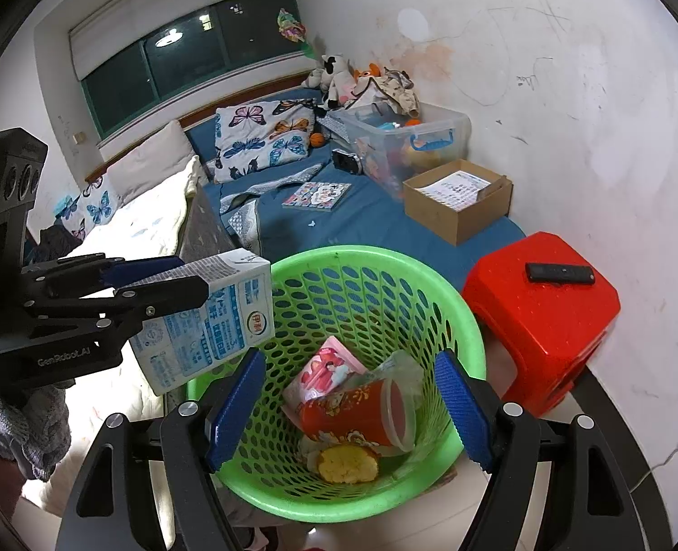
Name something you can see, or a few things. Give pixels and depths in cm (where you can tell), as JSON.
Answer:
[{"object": "clear toy bin", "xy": [407, 137]}, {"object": "red plastic stool", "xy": [542, 313], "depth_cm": 38.0}, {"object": "red cup", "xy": [361, 417], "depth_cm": 25.0}, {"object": "pink carton", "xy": [330, 368], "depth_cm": 35.1}, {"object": "yellow food scrap", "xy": [348, 465], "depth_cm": 26.5}, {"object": "cardboard box", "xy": [456, 205]}]

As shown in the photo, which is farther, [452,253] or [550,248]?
[452,253]

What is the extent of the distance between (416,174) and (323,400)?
70.7 centimetres

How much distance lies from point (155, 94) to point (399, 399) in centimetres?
278.6

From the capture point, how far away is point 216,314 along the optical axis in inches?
6.20

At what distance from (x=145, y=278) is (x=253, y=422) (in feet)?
0.714

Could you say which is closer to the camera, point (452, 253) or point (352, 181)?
point (452, 253)

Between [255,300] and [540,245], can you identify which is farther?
[540,245]

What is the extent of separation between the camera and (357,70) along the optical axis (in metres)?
1.199

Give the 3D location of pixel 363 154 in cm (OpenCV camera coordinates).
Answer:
(8.5, -44.2, 94.7)

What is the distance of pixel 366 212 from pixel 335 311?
0.543 m

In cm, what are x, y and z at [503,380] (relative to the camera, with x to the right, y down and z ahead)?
(32.6, 20.9, 45.7)

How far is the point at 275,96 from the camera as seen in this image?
4.654 feet

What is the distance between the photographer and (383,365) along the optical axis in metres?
0.355

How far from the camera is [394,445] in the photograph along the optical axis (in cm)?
24.2

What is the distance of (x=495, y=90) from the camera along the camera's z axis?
55.2cm

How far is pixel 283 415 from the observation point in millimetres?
356

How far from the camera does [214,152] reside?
4.801 ft
